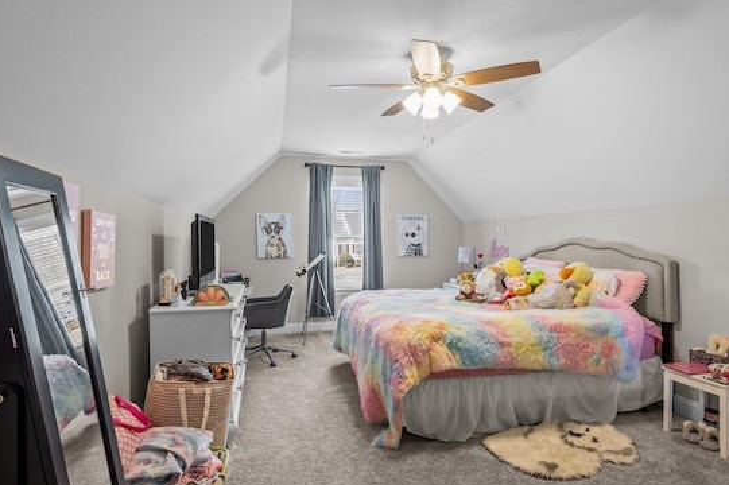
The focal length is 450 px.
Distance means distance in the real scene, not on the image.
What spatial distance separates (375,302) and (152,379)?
2.01m

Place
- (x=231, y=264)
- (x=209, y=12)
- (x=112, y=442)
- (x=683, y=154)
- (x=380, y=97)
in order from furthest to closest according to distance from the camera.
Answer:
(x=231, y=264), (x=380, y=97), (x=683, y=154), (x=209, y=12), (x=112, y=442)

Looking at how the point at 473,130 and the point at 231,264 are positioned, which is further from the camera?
the point at 231,264

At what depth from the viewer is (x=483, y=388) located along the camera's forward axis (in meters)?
2.88

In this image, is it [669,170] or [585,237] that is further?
[585,237]

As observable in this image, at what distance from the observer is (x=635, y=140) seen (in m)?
3.25

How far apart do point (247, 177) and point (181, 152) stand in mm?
2760

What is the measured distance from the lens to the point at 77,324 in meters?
1.33

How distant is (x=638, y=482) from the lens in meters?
2.25

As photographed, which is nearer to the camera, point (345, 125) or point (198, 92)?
point (198, 92)

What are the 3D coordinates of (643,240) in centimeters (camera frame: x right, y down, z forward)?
(229, -1, 362)

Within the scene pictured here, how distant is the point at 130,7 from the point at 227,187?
12.7 feet

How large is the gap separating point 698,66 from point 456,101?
1386mm

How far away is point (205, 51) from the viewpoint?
6.53ft

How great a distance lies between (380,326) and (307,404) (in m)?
0.99

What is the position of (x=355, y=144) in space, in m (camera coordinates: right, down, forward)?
(-0.11, -1.22, 5.65)

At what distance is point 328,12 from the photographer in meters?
2.52

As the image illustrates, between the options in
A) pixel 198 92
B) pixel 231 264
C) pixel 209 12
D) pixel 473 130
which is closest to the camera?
pixel 209 12

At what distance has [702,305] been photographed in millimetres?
3090

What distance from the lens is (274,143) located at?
5.20 metres

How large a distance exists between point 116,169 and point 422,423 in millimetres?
2245

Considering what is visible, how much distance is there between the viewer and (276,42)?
2.63 m

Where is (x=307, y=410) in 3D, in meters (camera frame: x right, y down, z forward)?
(-0.42, 1.27, 3.38)
